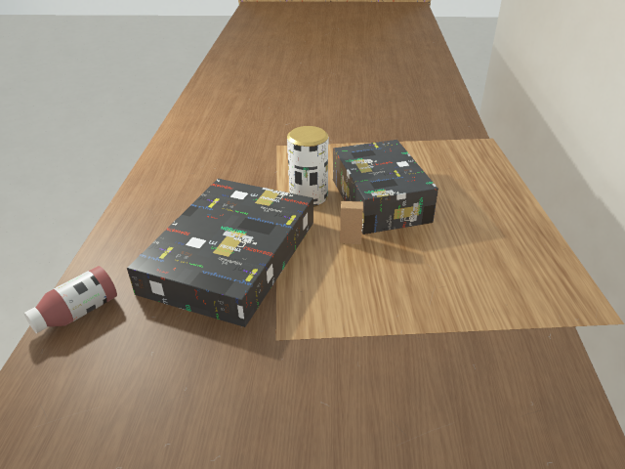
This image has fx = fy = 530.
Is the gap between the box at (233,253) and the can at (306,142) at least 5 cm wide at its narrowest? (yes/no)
No

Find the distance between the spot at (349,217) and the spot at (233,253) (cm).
18

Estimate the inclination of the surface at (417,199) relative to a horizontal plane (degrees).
90

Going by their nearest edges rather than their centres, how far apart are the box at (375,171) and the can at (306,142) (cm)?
2

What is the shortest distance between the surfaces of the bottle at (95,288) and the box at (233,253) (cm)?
2

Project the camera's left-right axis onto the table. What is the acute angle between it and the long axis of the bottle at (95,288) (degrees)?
46

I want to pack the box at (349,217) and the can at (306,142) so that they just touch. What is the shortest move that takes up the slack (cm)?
9

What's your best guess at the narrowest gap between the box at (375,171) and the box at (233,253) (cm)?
7

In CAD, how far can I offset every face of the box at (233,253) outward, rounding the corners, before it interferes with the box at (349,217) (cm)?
5

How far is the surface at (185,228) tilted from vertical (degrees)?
90

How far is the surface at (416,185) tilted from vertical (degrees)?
90

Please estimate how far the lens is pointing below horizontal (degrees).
37

